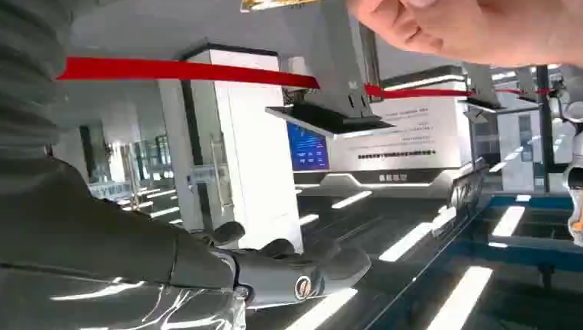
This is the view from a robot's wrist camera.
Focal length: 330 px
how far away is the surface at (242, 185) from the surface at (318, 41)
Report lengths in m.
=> About 2.27 metres.
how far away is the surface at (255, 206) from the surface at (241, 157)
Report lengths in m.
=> About 0.53 metres.
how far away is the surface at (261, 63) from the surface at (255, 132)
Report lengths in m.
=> About 0.79 metres.
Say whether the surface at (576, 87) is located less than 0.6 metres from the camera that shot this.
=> no
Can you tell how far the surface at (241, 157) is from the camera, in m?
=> Roughly 3.29 metres from the viewpoint.
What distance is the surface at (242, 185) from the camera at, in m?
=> I'd say 3.29 metres.
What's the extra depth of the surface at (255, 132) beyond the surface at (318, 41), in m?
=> Just about 2.27 metres.
